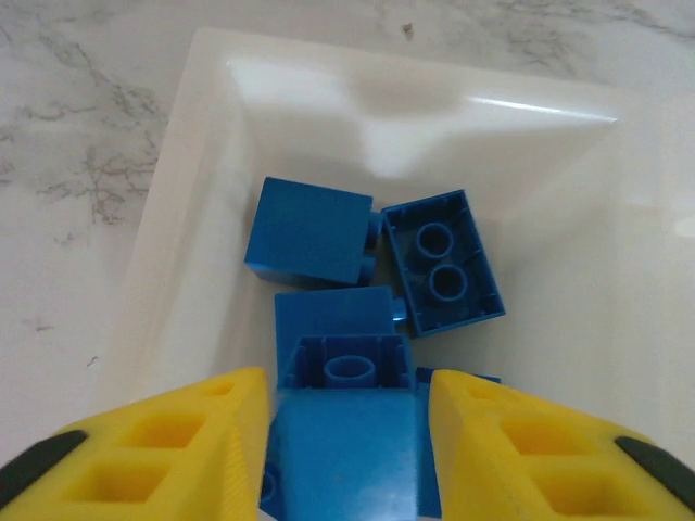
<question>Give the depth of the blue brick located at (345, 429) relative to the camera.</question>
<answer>In camera coordinates, the blue brick located at (345, 429) has a depth of 4.4 inches.</answer>
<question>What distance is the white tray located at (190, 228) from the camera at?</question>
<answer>From where the picture was taken, the white tray located at (190, 228) is about 4.1 inches away.</answer>
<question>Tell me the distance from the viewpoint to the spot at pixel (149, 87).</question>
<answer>The spot at pixel (149, 87) appears at a camera distance of 7.6 inches.</answer>
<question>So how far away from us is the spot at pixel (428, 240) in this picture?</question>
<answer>Along the camera's viewing axis, the spot at pixel (428, 240) is 6.2 inches out.</answer>
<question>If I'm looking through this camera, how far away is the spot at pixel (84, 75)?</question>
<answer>The camera's distance to the spot at pixel (84, 75) comes out to 7.7 inches.</answer>
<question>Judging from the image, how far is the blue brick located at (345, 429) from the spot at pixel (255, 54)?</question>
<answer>The segment joining the blue brick located at (345, 429) and the spot at pixel (255, 54) has a length of 4.0 inches.</answer>
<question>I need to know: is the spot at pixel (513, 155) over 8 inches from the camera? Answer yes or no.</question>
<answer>no</answer>
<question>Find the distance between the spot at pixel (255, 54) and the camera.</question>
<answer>Seen from the camera, the spot at pixel (255, 54) lies at a depth of 4.3 inches.</answer>
